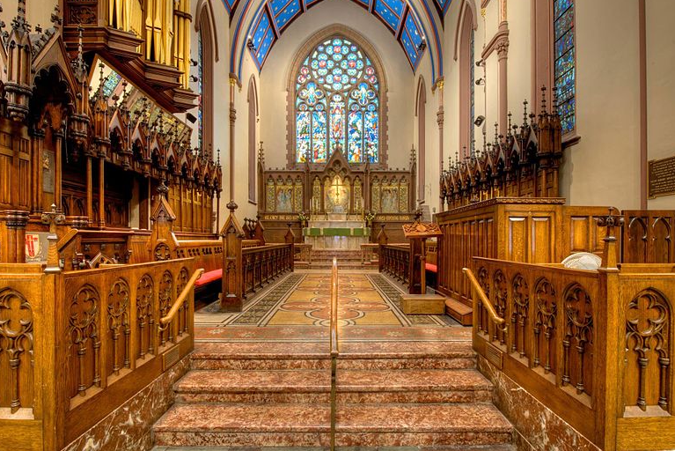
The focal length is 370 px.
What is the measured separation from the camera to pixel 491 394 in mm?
3201

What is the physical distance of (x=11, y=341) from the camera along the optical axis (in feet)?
6.45

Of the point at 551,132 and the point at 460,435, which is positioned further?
the point at 551,132

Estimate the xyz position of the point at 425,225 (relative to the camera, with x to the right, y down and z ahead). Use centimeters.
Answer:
(140, 1, 598)

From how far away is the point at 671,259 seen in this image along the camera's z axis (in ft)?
14.1

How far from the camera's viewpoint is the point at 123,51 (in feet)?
20.6

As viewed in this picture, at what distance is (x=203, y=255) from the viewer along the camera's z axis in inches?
274

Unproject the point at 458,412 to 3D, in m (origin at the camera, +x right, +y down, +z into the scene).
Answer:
(0.98, 1.51, 3.03)

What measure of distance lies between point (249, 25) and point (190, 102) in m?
7.60

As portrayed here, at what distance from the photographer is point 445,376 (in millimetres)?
3358

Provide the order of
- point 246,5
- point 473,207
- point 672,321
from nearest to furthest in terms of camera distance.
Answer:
point 672,321
point 473,207
point 246,5

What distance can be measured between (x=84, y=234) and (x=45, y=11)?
3464mm

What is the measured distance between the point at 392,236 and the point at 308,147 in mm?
6428

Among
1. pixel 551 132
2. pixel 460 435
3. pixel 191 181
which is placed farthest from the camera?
pixel 191 181

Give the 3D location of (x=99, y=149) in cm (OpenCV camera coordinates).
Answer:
(-408, -130, 633)

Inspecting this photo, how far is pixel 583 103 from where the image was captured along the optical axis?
6061 millimetres

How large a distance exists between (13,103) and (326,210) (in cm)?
1427

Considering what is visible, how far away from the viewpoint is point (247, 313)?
5.29 meters

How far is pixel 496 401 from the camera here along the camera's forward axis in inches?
123

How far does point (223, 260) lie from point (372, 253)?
8.81 m

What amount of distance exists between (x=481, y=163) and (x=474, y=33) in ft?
15.2

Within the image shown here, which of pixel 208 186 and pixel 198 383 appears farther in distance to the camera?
pixel 208 186
